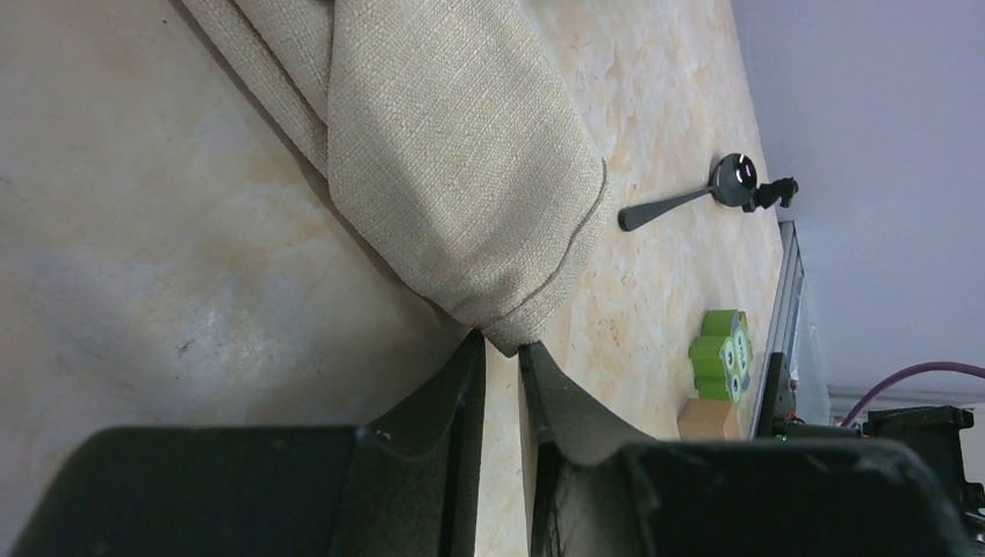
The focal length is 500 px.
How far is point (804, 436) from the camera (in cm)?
39.6
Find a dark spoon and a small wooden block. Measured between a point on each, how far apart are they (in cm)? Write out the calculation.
Dark spoon: at (674, 207), depth ≈ 29.1 cm
Small wooden block: at (709, 419), depth ≈ 27.4 cm
Difference in the image plane ≈ 12.0 cm
Depth difference = 29.1 − 27.4 = 1.7 cm
Total distance = √(difference in the image plane² + depth difference²) = √(12.0² + 1.7²) = 12.1 cm
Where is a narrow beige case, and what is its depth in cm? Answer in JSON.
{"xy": [465, 151], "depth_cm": 12.3}
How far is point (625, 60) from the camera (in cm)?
25.9
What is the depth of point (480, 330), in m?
0.141
